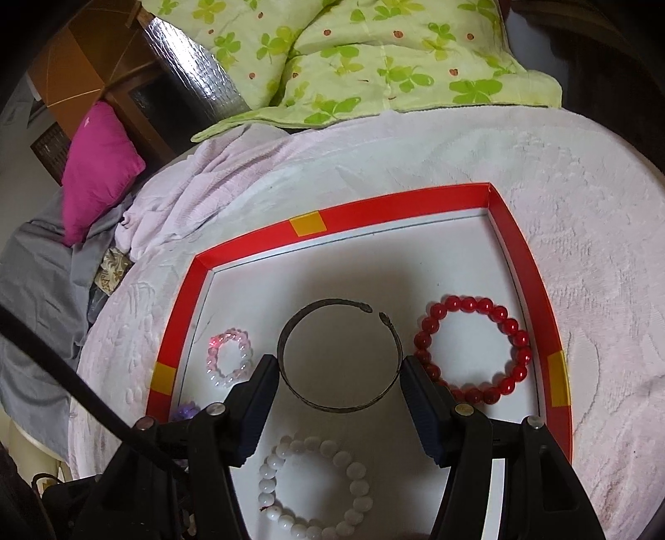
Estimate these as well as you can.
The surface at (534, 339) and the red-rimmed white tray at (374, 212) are 5.2 inches apart.
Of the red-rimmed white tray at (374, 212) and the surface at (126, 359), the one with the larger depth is the surface at (126, 359).
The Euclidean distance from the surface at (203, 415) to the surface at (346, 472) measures 3.2 inches.
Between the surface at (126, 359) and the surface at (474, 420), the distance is 14.6 inches.
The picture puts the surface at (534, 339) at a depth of 4.0 inches.
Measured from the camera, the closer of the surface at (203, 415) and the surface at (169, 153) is the surface at (203, 415).
